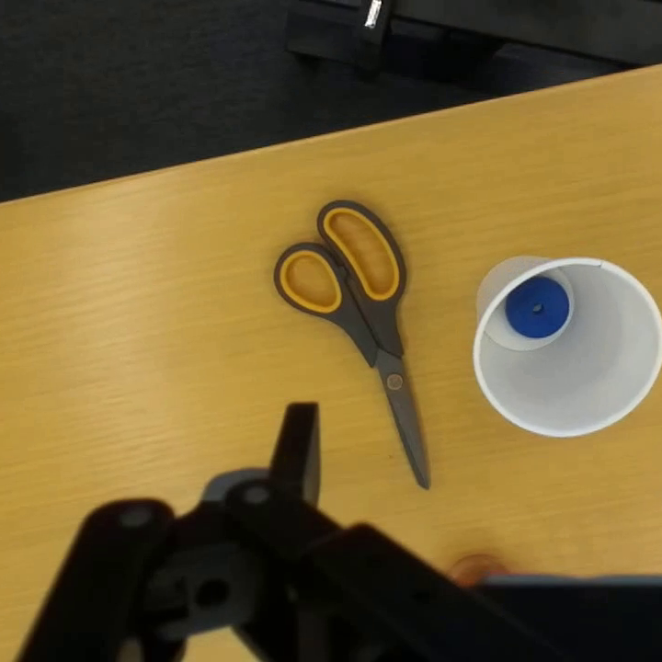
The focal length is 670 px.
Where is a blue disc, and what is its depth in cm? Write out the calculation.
Position in the image: (538, 300)
Endpoints: (513, 328), (562, 287)
Span in the image = sqrt((562 - 513)^2 + (328 - 287)^2) = 64 px
Actual span ≈ 3.9 cm
Distance from the camera = focal length * actual span / span in the image = 670 * 3.9 / 64 = 40.8 cm
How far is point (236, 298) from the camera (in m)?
0.43
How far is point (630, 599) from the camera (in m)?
0.09
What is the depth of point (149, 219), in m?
0.42
